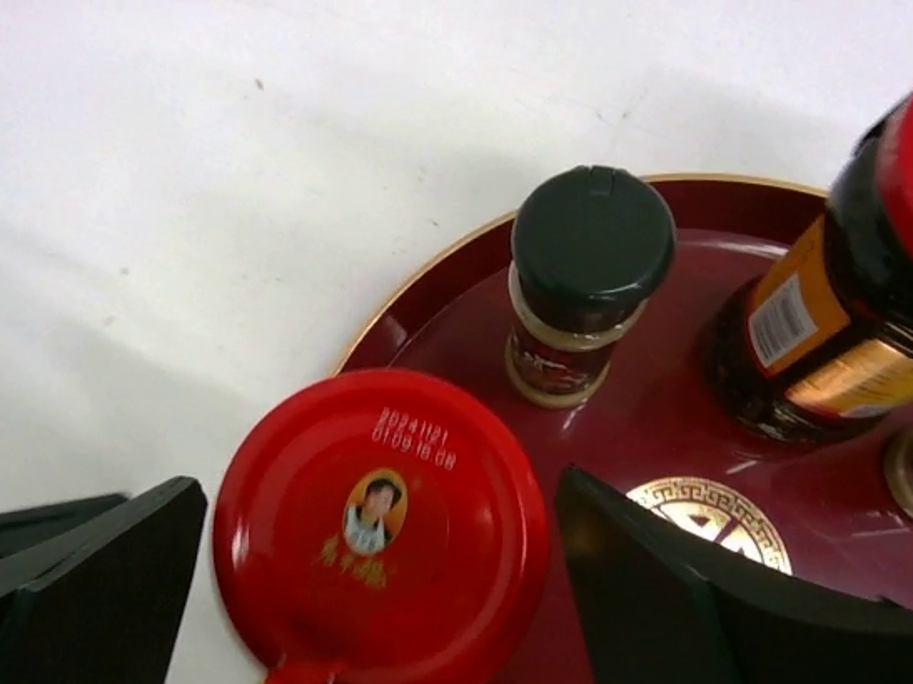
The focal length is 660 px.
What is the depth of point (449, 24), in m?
0.32
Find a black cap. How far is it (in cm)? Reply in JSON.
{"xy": [595, 231], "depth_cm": 16.6}
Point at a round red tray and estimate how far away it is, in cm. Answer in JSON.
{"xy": [815, 514], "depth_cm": 24.0}
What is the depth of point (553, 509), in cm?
25.2
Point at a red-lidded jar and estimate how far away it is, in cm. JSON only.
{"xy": [381, 528], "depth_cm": 12.2}
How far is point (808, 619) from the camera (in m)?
0.07
